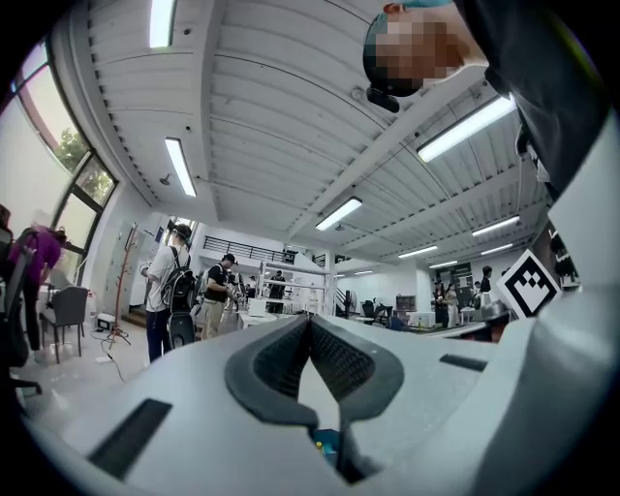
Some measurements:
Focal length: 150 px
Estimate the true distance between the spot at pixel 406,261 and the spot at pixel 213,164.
565.2 cm
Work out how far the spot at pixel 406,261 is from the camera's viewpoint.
432.6 cm
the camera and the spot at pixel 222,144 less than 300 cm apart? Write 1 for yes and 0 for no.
1
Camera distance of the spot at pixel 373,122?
124.1 cm
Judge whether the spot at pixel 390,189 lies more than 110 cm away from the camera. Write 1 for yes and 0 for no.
1
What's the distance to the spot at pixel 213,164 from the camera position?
189.4 cm
